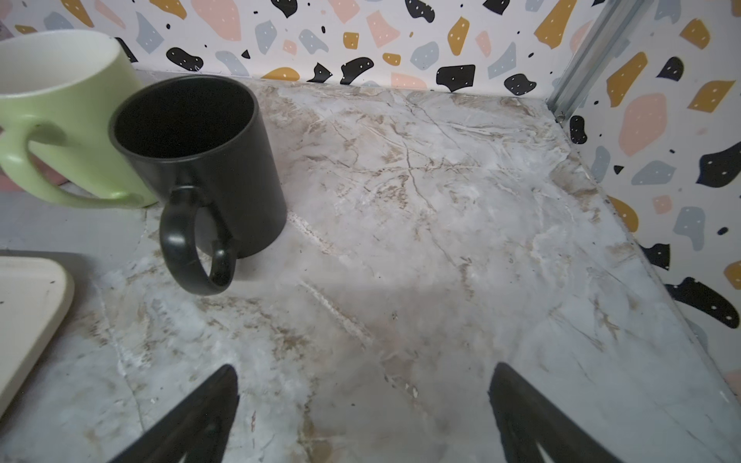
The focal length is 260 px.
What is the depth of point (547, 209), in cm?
25.7
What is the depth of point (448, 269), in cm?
21.5
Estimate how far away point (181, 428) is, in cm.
6.6
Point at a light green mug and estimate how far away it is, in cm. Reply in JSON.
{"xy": [68, 60], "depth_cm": 19.3}
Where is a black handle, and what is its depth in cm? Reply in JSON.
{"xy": [188, 200], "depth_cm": 14.4}
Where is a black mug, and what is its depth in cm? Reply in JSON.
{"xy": [186, 129], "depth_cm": 19.2}
